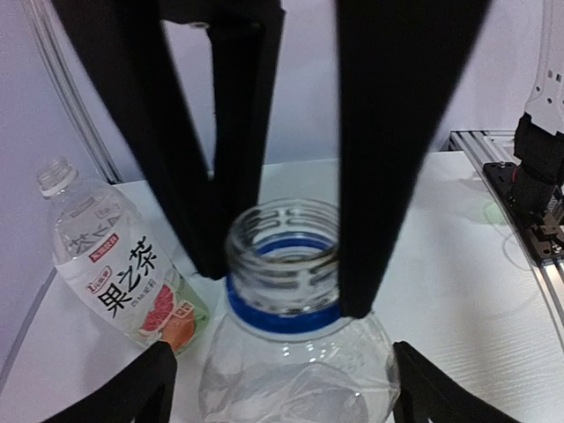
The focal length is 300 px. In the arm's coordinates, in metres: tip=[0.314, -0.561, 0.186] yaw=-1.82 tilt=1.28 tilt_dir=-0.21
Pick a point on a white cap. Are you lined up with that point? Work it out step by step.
White cap: pixel (57, 174)
Going straight down, the gripper lands at: (280, 361)
Error right in the image ≈ -0.149 m
Error up in the image ≈ 0.101 m
Image right, in the arm's axes = (cos(yaw), sin(yaw)) = (cos(-1.82), sin(-1.82)) = (-0.247, -0.969)
Image up, in the arm's axes = (-sin(yaw), cos(yaw)) = (0.969, -0.247)
Move = error right × image right + error up × image up = -0.149 × (-0.247, -0.969) + 0.101 × (0.969, -0.247) = (0.135, 0.119) m
New position = tip + move = (0.314, -0.561) + (0.135, 0.119) = (0.449, -0.442) m
Distance to move = √(0.135² + 0.119²) = 0.180 m
Lined up (within 0.02 m)? 0.180 ≥ 0.02, so no
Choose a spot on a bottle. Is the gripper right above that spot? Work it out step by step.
Bottle: pixel (108, 256)
Going straight down, the gripper lands at: (280, 361)
Error right in the image ≈ -0.127 m
Error up in the image ≈ 0.081 m
Image right, in the arm's axes = (cos(yaw), sin(yaw)) = (cos(-1.82), sin(-1.82)) = (-0.247, -0.969)
Image up, in the arm's axes = (-sin(yaw), cos(yaw)) = (0.969, -0.247)
Move = error right × image right + error up × image up = -0.127 × (-0.247, -0.969) + 0.081 × (0.969, -0.247) = (0.110, 0.103) m
New position = tip + move = (0.314, -0.561) + (0.110, 0.103) = (0.424, -0.458) m
Distance to move = √(0.110² + 0.103²) = 0.151 m
Lined up (within 0.02 m)? 0.151 ≥ 0.02, so no
